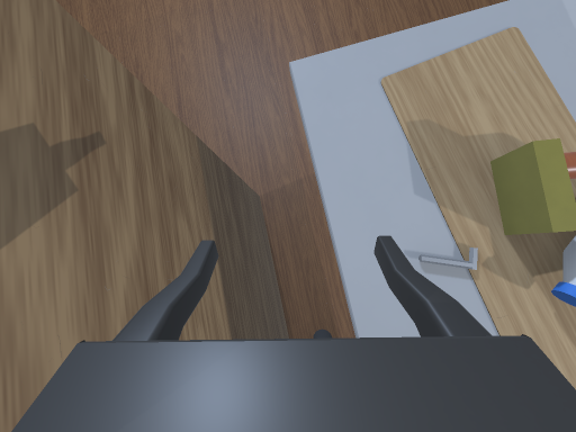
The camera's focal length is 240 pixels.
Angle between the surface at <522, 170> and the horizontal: 90 deg
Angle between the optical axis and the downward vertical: 9 deg
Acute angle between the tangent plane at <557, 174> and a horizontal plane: 0 deg
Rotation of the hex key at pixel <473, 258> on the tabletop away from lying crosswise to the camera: 8 deg
